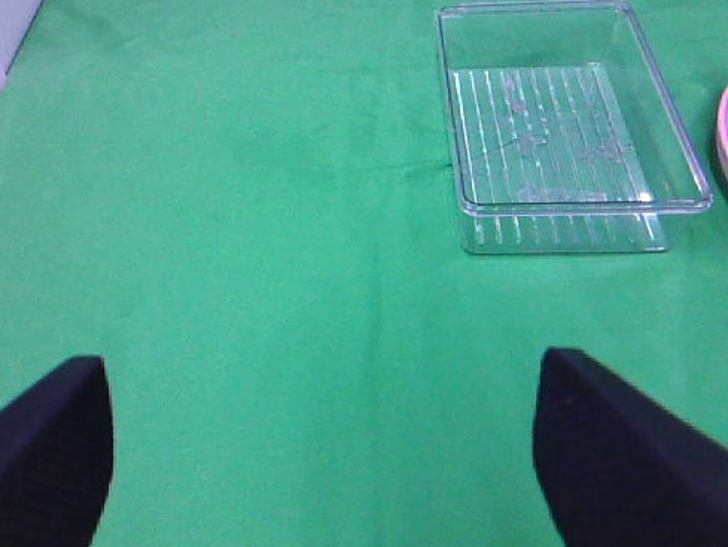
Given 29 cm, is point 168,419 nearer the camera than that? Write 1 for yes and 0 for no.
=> 0
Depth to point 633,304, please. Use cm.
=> 42.3 cm.
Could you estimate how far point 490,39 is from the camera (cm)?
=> 52.6 cm.
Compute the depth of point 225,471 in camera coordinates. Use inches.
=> 14.4 in.
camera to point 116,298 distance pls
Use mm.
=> 424 mm.
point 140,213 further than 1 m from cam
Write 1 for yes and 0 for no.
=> 0
